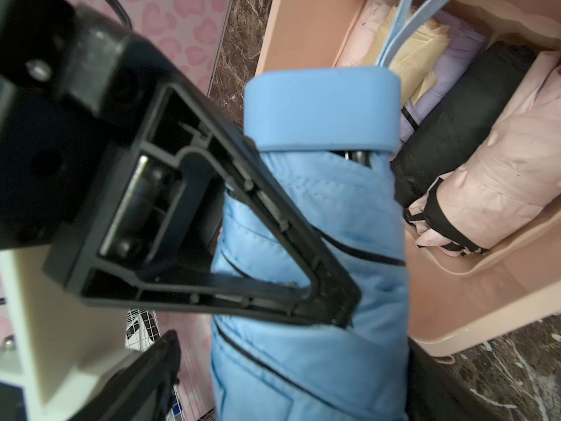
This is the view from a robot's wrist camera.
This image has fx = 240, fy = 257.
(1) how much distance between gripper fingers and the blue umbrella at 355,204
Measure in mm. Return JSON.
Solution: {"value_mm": 61}
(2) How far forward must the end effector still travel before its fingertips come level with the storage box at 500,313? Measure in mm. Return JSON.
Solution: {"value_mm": 36}
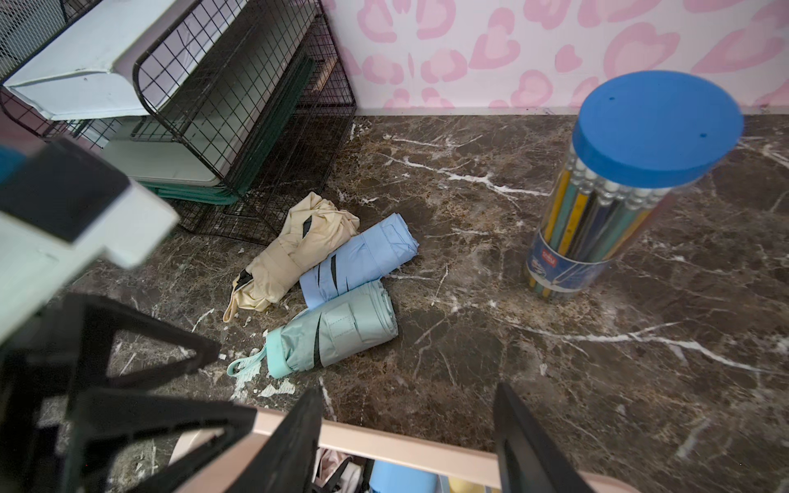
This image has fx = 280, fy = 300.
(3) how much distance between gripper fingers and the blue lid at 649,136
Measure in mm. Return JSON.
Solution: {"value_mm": 169}
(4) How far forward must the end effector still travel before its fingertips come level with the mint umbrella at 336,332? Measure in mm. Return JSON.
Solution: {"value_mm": 174}
